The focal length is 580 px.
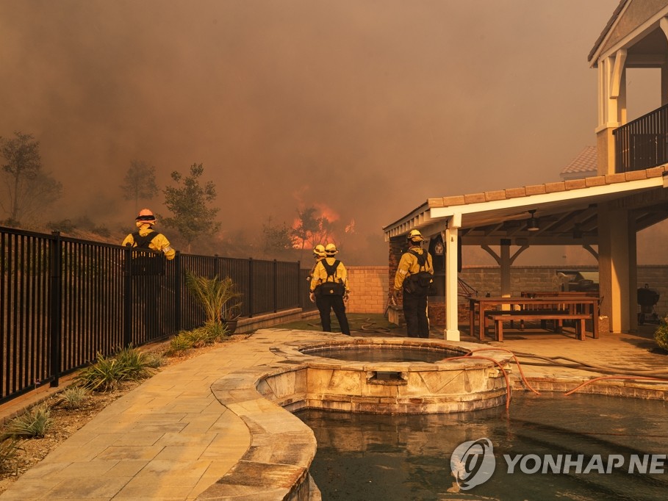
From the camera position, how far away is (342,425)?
6.41 metres

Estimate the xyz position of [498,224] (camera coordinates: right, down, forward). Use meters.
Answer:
(4.48, -0.71, 15.59)

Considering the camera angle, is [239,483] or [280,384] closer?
[239,483]

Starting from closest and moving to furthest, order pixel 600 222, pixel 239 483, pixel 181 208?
pixel 239 483 → pixel 600 222 → pixel 181 208

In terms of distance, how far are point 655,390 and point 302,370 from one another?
4.42m

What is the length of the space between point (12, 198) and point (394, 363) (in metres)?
76.5

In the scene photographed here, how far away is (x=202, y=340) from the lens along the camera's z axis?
989 centimetres

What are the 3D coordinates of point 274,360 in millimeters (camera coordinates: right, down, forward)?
(-795, 1469, 7698)

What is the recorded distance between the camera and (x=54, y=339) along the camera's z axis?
6.10m

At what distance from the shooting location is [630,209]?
13773mm

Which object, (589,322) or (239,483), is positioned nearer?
(239,483)

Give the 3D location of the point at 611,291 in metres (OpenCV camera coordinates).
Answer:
(6.66, 0.98, 13.74)

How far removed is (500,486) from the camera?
4457 millimetres

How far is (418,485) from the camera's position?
450 cm

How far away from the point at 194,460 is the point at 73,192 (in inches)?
3318

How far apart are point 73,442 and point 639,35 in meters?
14.5

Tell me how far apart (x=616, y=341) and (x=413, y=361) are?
18.9ft

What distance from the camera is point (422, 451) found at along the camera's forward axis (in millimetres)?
5393

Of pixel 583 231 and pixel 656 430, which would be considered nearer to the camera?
pixel 656 430

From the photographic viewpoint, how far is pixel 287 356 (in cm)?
800

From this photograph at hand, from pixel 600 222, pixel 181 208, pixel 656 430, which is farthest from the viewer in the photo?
pixel 181 208

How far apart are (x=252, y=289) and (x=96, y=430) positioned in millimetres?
10813

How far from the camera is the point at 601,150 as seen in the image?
14.8 meters
